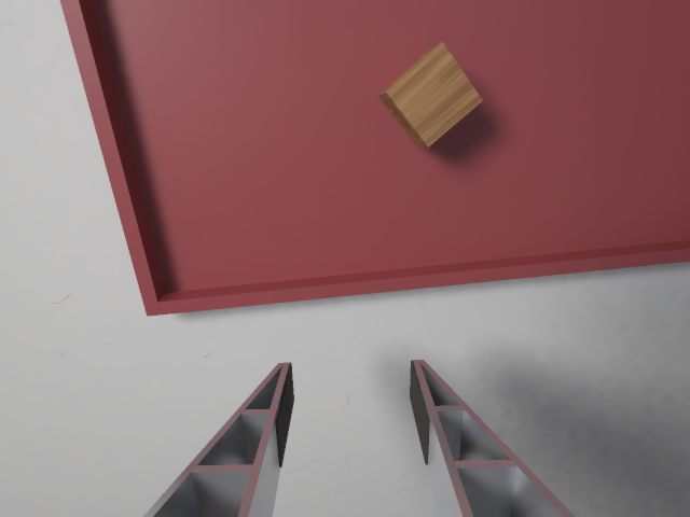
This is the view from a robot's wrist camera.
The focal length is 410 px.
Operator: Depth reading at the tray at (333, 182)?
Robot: Depth: 6.4in.
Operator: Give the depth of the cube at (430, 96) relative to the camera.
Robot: Roughly 5.2in.
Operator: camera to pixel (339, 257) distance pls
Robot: I'd say 6.8in.
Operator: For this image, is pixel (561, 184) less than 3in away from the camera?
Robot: no
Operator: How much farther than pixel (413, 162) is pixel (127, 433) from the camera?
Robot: Roughly 1.5in.
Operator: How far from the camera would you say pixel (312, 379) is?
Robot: I'd say 7.7in.
